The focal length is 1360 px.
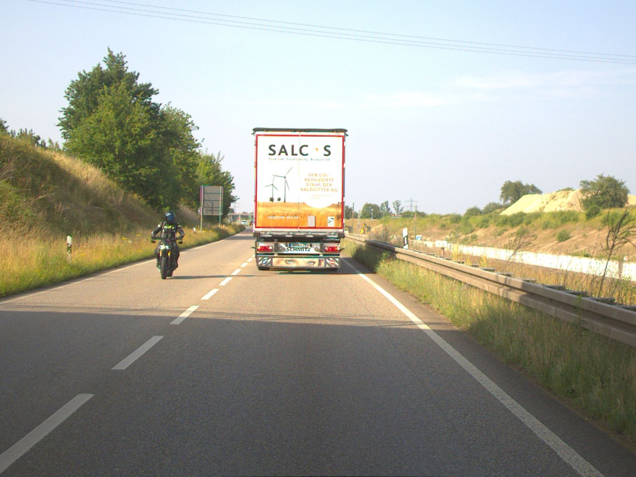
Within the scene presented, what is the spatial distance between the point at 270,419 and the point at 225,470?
2.11 meters

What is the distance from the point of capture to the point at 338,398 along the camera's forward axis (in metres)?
11.8

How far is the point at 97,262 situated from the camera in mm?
37229

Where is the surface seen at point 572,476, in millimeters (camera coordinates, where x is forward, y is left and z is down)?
(8305, -1551, 1441)

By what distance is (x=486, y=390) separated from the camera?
40.3 feet

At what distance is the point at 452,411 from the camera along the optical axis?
1116 cm

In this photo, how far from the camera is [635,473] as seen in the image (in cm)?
846

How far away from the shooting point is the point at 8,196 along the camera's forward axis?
153 feet

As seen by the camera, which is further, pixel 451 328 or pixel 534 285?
pixel 451 328

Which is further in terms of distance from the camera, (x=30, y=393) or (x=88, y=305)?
(x=88, y=305)

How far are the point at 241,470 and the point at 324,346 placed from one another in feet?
26.7

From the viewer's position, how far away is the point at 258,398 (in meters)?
11.7

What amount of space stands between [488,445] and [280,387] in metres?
3.40

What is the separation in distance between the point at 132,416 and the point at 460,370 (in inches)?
177

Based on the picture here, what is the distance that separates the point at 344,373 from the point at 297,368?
2.29ft

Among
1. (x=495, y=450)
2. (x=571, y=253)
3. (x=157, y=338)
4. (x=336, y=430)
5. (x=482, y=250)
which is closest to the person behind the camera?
(x=495, y=450)

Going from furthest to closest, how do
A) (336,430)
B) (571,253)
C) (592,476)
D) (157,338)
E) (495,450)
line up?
(157,338) → (571,253) → (336,430) → (495,450) → (592,476)

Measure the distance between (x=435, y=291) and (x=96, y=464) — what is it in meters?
17.6

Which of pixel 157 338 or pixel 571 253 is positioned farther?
pixel 157 338

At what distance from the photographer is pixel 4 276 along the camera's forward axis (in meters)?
27.8

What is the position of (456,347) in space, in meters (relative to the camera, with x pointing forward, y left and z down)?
(16.56, -1.68, 1.31)

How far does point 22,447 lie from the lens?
9031 millimetres

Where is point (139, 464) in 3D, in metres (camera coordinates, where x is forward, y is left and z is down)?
(8.53, 1.11, 1.40)
